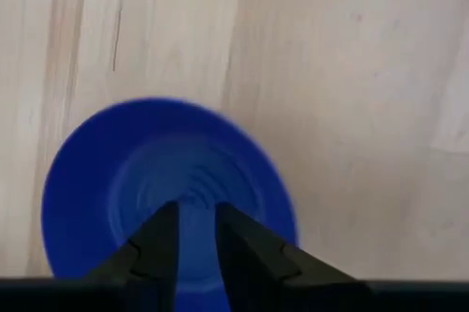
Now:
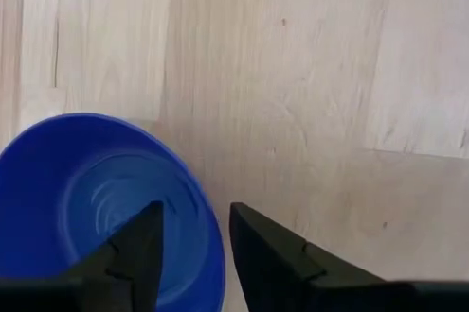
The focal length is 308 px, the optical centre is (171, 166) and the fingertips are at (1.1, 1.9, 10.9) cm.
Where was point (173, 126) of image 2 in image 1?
[235, 114]
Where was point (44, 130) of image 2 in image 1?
[109, 116]
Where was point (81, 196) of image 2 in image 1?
[133, 180]
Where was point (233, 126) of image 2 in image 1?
[298, 118]
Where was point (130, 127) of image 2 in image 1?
[196, 107]
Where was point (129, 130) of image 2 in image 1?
[195, 110]
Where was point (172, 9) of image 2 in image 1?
[242, 0]
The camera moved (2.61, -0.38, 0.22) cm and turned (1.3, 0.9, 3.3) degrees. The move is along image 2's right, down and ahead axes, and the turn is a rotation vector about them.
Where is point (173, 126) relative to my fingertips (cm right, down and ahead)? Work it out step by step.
Same point in image 1: (235, 114)
Lens distortion: small
With the camera's turn undone = (235, 114) rotated by (-1.3, -0.9, -3.3) degrees = (227, 118)
Parallax in x = 227 − 173 = 54 px
Pixels from centre = 227 − 171 = 56 px
Depth = (focal length × move right − pixels from centre × move ahead) ÷ parallax = (308 × 2.61 − 56 × 0.22) ÷ 54 = (803.88 − 12.32) ÷ 54 = 791.56 ÷ 54 = 14.7 cm
Right of the camera = (x − centre x) × depth ÷ focal length = (173 − 171) × 14.7 ÷ 308 = 0.1 cm
Down from the camera = (y − centre y) × depth ÷ focal length = (126 − 166) × 14.7 ÷ 308 = -1.9 cm
From the fingertips = (right, down, depth) − fingertips = (0.1, -1.9, 14.7) − (1.1, 1.9, 10.9) = (-1.0, -3.8, 3.8) cm
Between the fingers? no
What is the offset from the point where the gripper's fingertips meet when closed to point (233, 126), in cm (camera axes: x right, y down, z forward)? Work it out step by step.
Same point in image 1: (298, 118)
Lens distortion: small
With the camera's turn undone = (298, 118) rotated by (-1.3, -0.9, -3.3) degrees = (289, 118)
Parallax in x = 289 − 233 = 56 px
Pixels from centre = 289 − 171 = 118 px
Depth = (focal length × move right − pixels from centre × move ahead) ÷ parallax = (308 × 2.61 − 118 × 0.22) ÷ 56 = (803.88 − 25.96) ÷ 56 = 777.92 ÷ 56 = 13.9 cm
Right of the camera = (x − centre x) × depth ÷ focal length = (233 − 171) × 13.9 ÷ 308 = 2.8 cm
Down from the camera = (y − centre y) × depth ÷ focal length = (126 − 166) × 13.9 ÷ 308 = -1.8 cm
From the fingertips = (right, down, depth) − fingertips = (2.8, -1.8, 13.9) − (1.1, 1.9, 10.9) = (1.7, -3.7, 3.0) cm
Between the fingers? no
